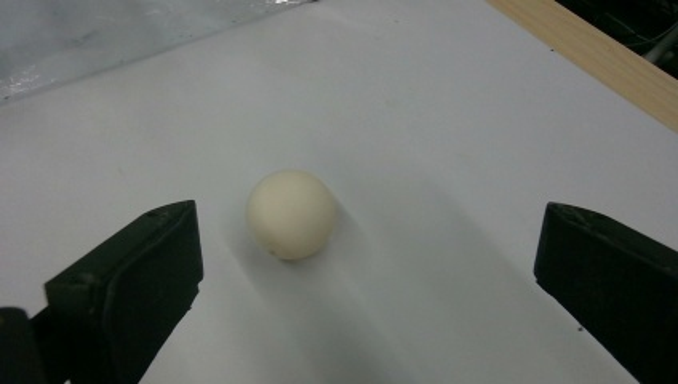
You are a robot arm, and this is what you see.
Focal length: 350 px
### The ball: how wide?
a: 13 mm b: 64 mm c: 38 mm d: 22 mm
c: 38 mm

